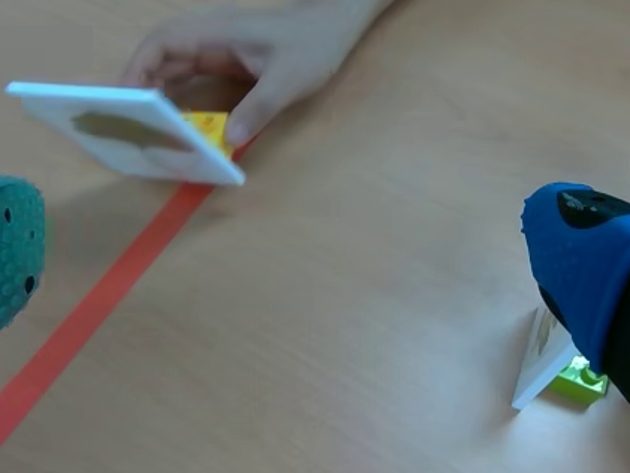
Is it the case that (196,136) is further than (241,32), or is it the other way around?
(241,32)

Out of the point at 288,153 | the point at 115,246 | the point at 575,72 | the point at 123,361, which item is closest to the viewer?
the point at 123,361

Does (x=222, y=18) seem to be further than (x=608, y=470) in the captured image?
Yes

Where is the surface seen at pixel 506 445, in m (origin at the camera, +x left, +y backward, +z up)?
(-0.097, -0.301, -0.106)

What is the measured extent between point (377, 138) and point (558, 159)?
0.410 feet

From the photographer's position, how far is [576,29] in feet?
1.497

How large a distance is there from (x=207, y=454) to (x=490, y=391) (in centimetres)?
15.0

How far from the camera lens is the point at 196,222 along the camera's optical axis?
1.225 ft

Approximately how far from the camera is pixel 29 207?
106 mm

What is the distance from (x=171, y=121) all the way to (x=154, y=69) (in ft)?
0.347

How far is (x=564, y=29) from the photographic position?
45.7cm

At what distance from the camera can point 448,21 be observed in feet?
1.525

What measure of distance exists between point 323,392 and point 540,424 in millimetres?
114

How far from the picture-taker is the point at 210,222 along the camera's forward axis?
14.69 inches

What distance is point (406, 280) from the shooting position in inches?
13.74

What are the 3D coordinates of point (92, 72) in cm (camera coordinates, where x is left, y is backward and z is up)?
(17.1, -44.6, 12.6)

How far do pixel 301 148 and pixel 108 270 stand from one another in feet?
0.479

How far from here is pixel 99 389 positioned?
12.67 inches

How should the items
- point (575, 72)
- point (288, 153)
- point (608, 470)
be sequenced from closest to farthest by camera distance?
point (608, 470) < point (288, 153) < point (575, 72)

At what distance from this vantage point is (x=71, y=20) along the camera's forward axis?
481mm

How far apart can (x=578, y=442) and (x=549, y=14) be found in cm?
34.1

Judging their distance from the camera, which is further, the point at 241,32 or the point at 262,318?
the point at 241,32

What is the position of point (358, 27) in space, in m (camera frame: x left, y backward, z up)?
(-0.031, -0.404, 0.148)
